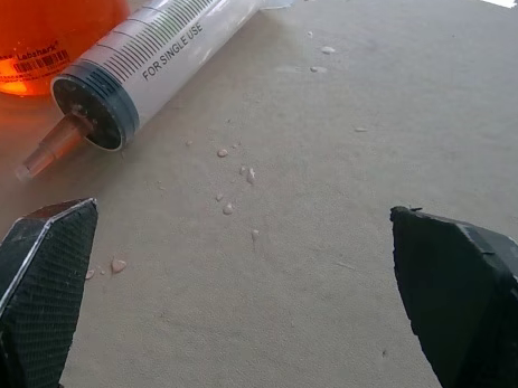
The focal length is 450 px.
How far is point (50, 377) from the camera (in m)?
0.07
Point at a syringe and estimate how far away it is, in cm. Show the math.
Pixel: (173, 37)
Endpoints: (125, 20), (182, 86)
Span in the image = √((182 - 125)² + (86 - 20)²) = 87 px
Real span ≈ 3.9 cm
Distance = focal length × real span / span in the image = 450 × 3.9 / 87 = 20.2 cm
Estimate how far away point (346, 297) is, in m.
0.15
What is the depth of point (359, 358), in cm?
14.3
